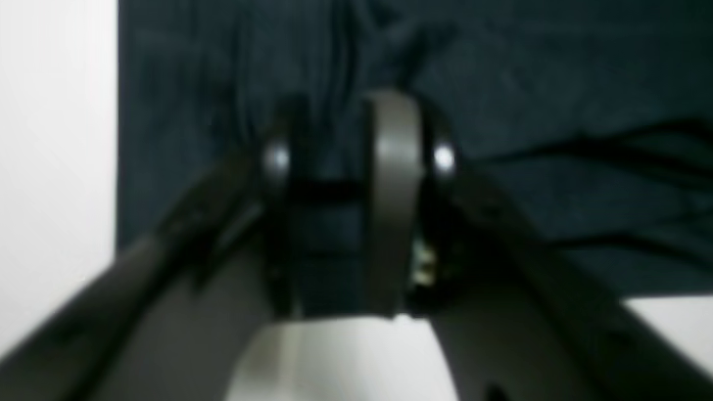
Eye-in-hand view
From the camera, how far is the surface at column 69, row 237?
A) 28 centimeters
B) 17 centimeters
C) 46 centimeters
B
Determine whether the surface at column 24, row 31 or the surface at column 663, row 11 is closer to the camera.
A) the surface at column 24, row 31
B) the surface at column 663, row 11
A
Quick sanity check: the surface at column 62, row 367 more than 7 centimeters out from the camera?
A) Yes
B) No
B
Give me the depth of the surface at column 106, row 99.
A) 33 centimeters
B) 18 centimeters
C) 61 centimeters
B
